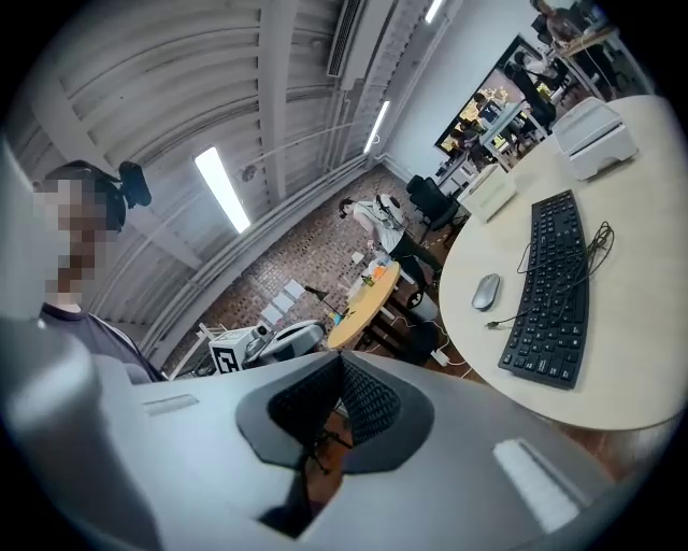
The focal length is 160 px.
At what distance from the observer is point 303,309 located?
255.7 cm

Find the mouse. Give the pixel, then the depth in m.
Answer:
(487, 290), 0.308 m

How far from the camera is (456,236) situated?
7.410 ft

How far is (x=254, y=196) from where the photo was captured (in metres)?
2.33

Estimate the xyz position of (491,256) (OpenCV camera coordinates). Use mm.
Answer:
(432, -45, 374)

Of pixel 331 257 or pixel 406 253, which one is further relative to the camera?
pixel 331 257

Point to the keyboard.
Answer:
(552,290)

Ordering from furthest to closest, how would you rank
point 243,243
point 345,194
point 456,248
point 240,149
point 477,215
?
1. point 345,194
2. point 243,243
3. point 240,149
4. point 456,248
5. point 477,215

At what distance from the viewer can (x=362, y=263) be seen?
122.52 inches

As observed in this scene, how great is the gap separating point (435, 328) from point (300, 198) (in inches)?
114.92

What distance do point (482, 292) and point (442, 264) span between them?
219.9cm

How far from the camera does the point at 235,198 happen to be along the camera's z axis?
1384mm

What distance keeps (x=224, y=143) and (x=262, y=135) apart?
0.49 metres

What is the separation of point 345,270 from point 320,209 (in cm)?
143.9

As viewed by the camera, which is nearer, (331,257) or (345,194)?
(331,257)

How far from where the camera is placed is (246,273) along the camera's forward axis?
249.2cm

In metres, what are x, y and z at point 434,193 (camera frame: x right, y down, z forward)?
(1.430, -1.234, 2.197)

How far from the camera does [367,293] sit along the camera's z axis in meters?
1.53

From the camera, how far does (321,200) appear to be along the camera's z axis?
328.1 cm
